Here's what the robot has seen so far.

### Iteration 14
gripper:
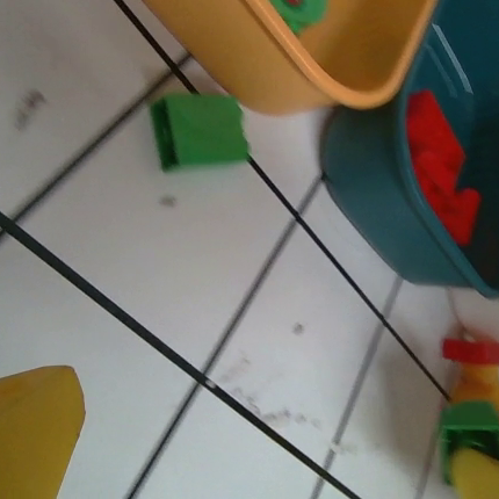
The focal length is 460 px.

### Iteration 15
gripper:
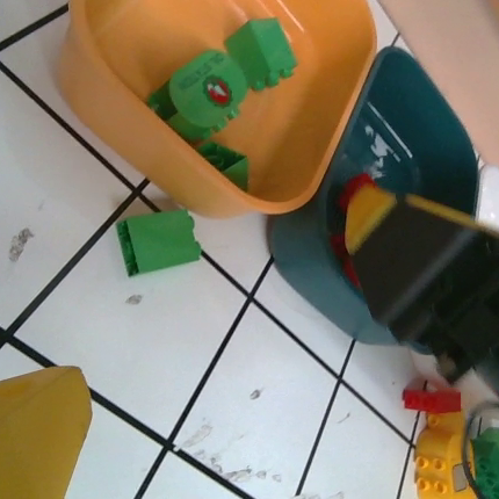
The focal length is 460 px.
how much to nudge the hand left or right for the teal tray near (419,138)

Right 4.6 inches.

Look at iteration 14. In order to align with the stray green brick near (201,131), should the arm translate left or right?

Left.

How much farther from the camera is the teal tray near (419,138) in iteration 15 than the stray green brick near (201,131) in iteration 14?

10.3 inches.

